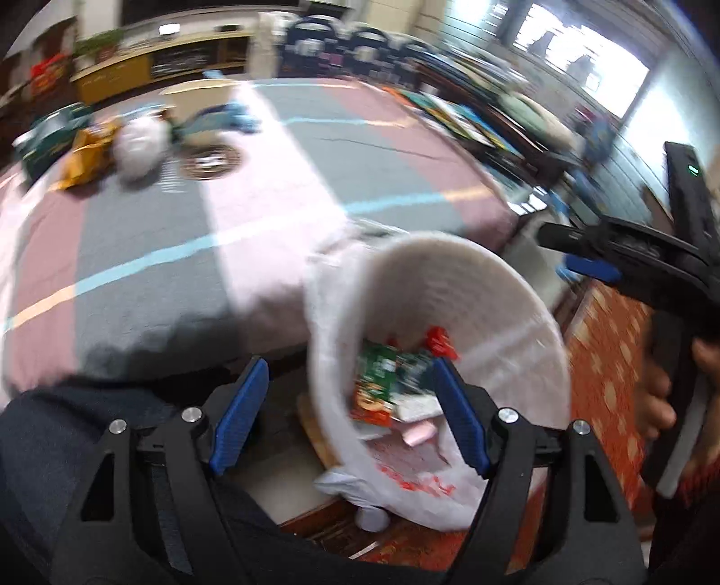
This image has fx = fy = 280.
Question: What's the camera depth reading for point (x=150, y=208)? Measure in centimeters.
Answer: 22.8 cm

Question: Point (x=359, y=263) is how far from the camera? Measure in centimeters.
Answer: 23.0 cm

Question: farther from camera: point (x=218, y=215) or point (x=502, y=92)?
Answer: point (x=502, y=92)

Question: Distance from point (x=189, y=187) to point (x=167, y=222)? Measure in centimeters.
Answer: 5.5 cm

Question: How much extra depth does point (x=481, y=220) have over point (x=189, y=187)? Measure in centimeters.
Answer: 9.6 cm

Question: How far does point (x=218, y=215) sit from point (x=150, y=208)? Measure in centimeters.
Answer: 8.4 cm

